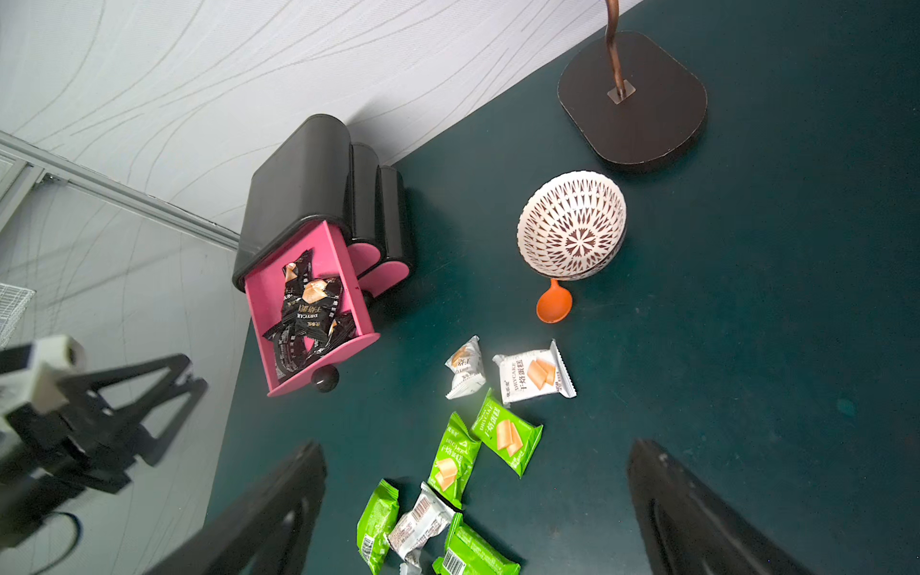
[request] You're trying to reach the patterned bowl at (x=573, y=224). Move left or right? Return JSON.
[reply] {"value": "right"}
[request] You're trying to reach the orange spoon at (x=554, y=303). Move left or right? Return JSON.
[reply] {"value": "right"}
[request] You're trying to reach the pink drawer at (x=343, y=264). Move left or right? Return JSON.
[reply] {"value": "left"}
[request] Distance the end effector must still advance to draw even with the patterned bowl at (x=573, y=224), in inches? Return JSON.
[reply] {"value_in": 11.9}
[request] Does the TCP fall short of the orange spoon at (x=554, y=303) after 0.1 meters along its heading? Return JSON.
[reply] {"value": true}
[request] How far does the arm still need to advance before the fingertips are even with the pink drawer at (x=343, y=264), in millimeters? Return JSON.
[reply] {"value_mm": 307}
